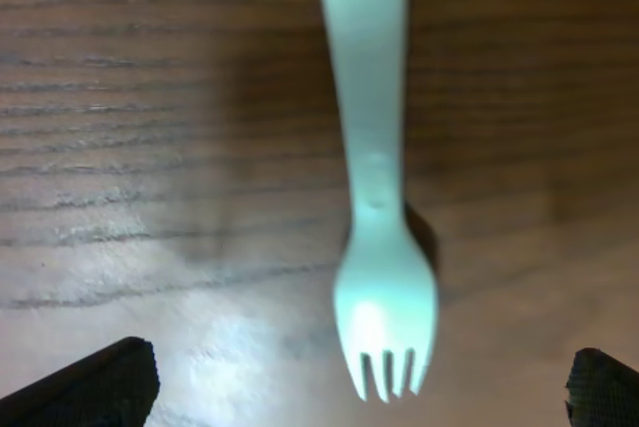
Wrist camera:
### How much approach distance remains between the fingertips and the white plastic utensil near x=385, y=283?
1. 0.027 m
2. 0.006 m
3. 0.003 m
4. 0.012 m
1

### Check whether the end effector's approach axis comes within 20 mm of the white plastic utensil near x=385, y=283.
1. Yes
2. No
1

